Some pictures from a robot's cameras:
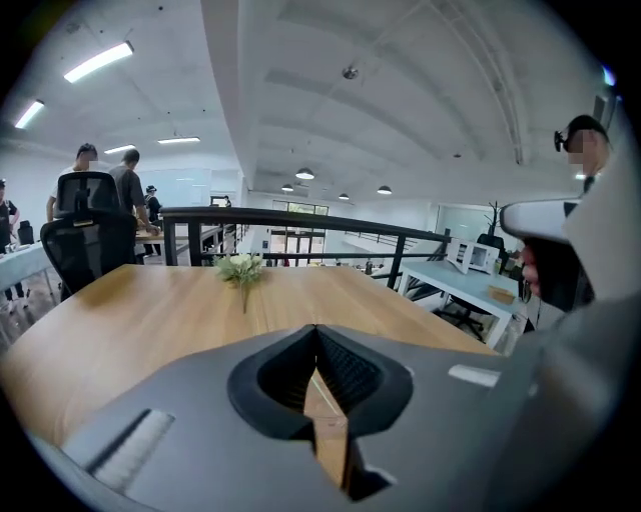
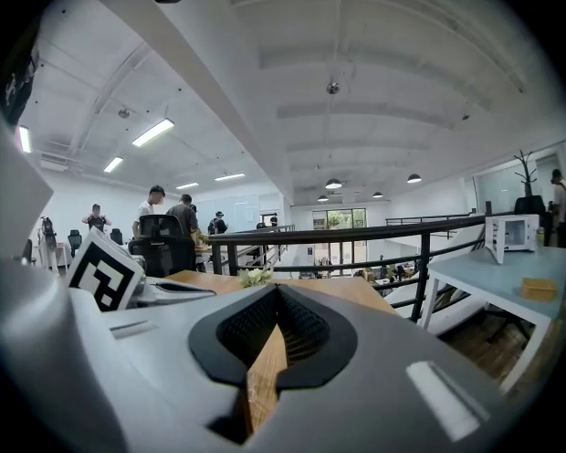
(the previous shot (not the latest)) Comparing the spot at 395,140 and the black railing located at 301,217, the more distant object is the spot at 395,140.
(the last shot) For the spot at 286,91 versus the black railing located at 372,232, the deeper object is the spot at 286,91.
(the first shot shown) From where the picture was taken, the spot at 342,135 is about 3.94 meters away.
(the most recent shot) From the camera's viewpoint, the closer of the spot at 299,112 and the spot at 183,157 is the spot at 299,112.
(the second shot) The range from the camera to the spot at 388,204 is 6.35 meters.
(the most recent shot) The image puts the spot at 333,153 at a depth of 4.71 meters.
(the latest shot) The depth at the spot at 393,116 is 2.55 meters.
